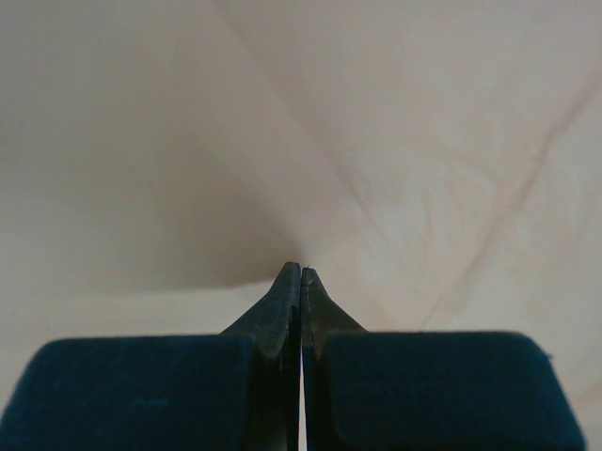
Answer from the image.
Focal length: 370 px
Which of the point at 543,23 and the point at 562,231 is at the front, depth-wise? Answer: the point at 543,23
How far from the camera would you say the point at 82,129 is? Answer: about 11.8 cm
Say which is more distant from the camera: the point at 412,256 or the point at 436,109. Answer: the point at 412,256
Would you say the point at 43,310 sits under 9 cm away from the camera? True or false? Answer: false
